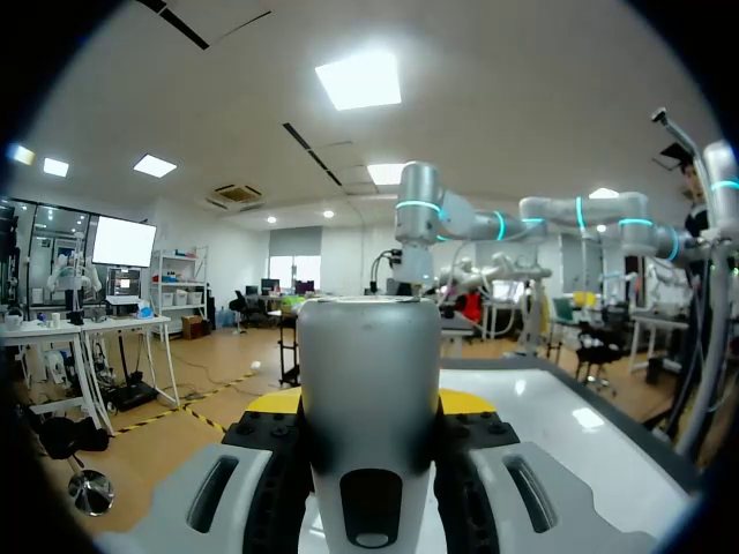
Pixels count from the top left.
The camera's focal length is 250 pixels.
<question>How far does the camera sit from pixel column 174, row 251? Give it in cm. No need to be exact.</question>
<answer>Maybe 331 centimetres.</answer>
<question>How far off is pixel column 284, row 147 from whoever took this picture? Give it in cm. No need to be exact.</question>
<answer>It's 240 centimetres away.</answer>
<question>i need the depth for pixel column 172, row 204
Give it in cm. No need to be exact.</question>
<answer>It's 325 centimetres away.</answer>
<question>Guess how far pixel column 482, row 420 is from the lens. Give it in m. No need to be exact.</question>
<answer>Its depth is about 0.07 metres.</answer>
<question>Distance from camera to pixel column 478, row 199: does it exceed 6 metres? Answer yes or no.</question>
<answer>No</answer>
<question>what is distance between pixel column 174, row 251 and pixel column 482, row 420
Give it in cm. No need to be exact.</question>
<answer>About 494 centimetres.</answer>
